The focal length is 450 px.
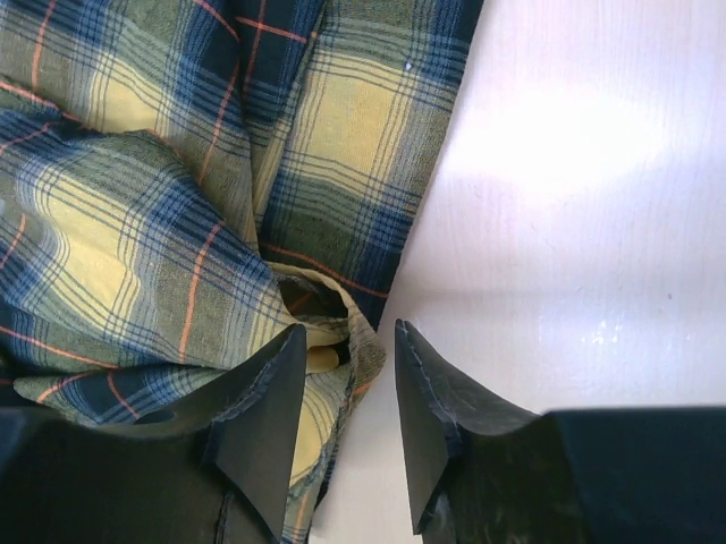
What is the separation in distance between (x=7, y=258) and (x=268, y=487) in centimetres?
17.9

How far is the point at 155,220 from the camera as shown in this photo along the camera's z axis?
168 millimetres

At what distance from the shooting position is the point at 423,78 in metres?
0.189

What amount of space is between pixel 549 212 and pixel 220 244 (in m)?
0.136

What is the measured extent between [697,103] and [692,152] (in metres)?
0.018

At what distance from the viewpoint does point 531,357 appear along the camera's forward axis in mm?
205

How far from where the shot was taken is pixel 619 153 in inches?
7.10

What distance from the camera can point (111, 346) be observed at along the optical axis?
0.189m

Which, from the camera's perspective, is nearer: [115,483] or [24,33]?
[115,483]

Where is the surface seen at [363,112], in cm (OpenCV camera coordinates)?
(-0.1, -7.2, 19.9)

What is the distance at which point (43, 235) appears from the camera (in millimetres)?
189

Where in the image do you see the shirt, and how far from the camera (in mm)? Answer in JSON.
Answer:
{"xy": [148, 204], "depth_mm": 170}

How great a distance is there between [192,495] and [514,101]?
18.5 centimetres

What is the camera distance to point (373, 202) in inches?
7.99

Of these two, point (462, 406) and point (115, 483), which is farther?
point (462, 406)

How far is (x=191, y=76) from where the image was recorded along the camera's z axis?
0.183m

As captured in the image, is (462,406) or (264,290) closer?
(462,406)

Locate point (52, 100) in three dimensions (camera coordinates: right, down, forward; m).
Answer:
(-0.148, -0.083, 0.210)
